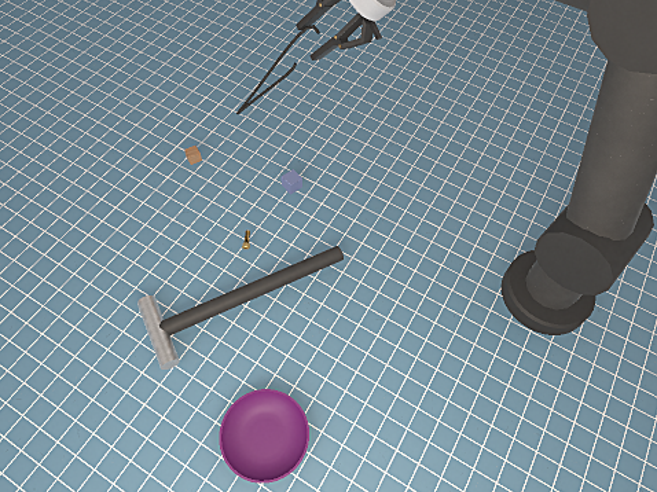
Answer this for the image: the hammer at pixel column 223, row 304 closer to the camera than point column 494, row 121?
Yes.

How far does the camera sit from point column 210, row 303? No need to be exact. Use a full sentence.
The depth at point column 210, row 303 is 32 inches.

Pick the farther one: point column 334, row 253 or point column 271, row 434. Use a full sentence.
Of the pair point column 334, row 253 and point column 271, row 434, the one farther out is point column 334, row 253.

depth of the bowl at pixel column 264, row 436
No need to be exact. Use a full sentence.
The z-distance from the camera to the bowl at pixel column 264, row 436 is 29 inches.

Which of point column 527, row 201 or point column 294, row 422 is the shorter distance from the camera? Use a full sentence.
For point column 527, row 201 versus point column 294, row 422, closer to the camera is point column 294, row 422.

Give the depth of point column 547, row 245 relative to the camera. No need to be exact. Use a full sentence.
The camera's distance to point column 547, row 245 comes out to 28 inches.

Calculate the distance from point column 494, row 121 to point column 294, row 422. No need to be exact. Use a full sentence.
The distance of point column 494, row 121 from point column 294, row 422 is about 27 inches.

